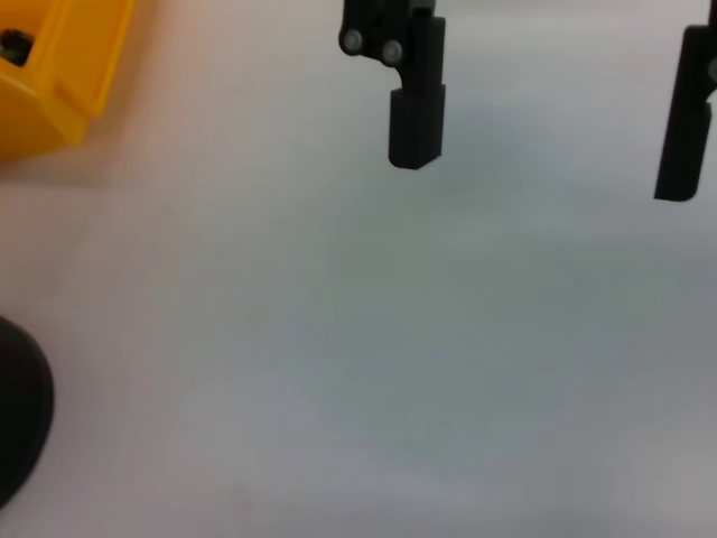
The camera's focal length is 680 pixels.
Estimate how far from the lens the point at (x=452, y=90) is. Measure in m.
0.272 meters
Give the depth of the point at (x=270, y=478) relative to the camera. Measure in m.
0.222 meters
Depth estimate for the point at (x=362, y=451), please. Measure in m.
0.222 meters
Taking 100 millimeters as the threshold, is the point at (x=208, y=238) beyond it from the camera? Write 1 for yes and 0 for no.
1
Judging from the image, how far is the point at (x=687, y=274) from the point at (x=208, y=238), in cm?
17.0 centimeters
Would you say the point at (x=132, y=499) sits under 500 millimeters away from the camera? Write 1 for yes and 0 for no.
1
